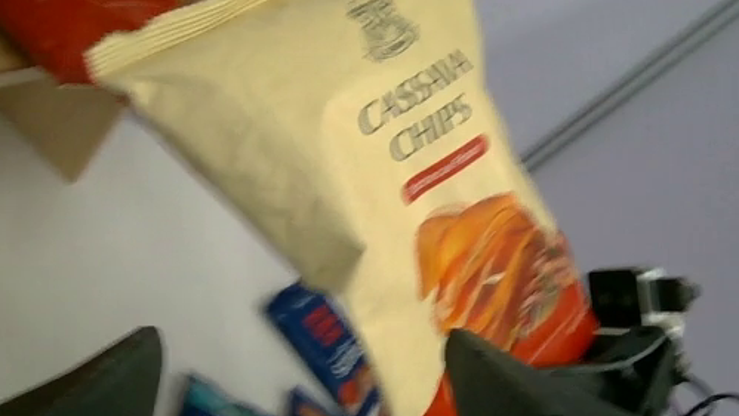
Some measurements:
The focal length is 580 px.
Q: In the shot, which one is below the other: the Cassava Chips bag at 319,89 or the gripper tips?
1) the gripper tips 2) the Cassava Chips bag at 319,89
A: 1
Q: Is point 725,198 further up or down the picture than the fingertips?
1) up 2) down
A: 1
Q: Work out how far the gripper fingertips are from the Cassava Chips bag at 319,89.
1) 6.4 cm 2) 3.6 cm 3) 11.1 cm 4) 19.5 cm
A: 3
